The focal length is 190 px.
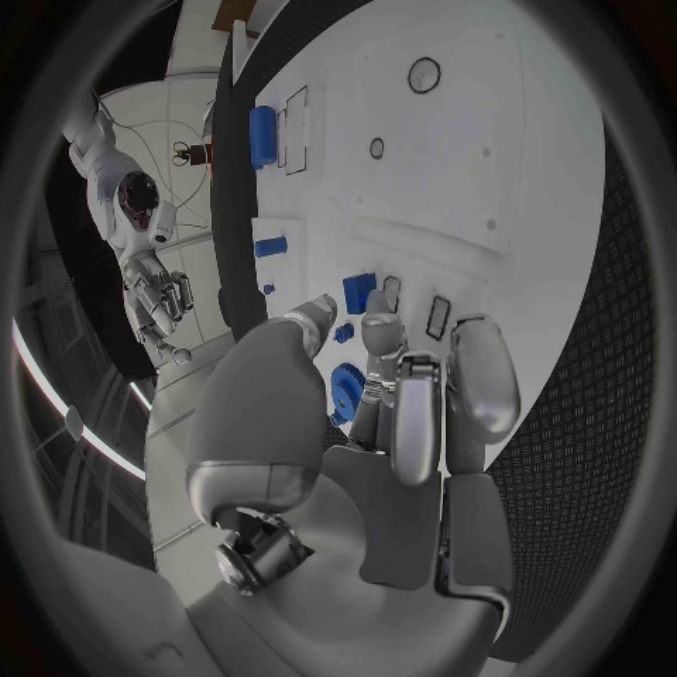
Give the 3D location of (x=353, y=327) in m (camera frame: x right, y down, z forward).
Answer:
(0.012, -0.008, 0.190)

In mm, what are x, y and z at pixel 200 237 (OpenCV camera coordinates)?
(-1122, -643, 1196)

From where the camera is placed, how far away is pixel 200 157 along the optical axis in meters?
0.622

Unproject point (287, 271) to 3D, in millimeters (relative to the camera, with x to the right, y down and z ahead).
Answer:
(-70, -69, 233)

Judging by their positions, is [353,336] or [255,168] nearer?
[353,336]

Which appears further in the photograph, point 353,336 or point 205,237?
point 205,237

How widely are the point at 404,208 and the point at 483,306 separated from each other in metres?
0.069

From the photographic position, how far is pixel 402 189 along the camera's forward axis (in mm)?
105

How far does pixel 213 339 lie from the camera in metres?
1.829

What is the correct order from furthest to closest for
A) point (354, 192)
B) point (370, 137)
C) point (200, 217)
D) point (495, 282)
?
point (200, 217), point (354, 192), point (370, 137), point (495, 282)

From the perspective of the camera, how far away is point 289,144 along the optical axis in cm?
15.4

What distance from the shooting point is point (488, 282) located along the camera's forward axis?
8.9cm

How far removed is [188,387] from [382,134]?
2367mm

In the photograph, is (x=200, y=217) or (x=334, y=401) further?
(x=200, y=217)

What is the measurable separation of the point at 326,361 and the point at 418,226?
0.173 metres

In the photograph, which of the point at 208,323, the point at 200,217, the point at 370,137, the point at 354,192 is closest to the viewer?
the point at 370,137

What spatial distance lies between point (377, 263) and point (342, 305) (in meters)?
0.061

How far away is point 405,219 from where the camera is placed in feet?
0.363

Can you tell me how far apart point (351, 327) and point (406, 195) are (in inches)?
4.39

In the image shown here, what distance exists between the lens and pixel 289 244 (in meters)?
0.212

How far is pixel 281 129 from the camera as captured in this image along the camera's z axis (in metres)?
0.165

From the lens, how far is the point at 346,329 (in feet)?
0.614

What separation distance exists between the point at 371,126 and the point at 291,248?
0.461 feet
